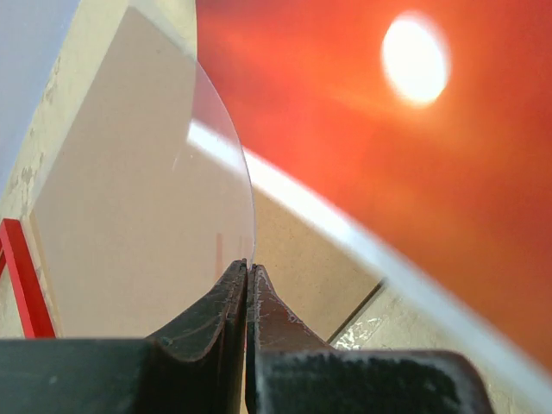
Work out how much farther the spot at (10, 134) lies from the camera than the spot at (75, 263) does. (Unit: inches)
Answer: 7.8
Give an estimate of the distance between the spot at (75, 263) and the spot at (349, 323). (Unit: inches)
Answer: 12.5
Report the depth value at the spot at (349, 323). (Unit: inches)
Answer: 7.4
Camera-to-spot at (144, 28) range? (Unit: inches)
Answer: 14.8
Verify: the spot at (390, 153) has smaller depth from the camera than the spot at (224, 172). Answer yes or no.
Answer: Yes
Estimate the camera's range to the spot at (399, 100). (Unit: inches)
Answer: 7.5
